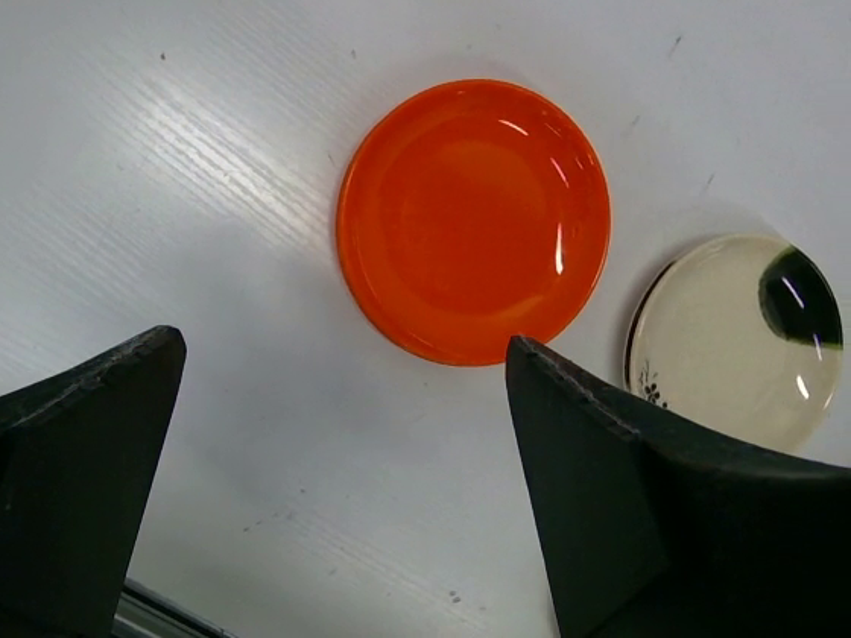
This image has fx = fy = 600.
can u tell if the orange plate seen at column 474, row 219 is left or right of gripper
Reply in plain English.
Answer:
That's right.
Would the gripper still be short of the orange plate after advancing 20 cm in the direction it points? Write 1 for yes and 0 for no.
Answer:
0
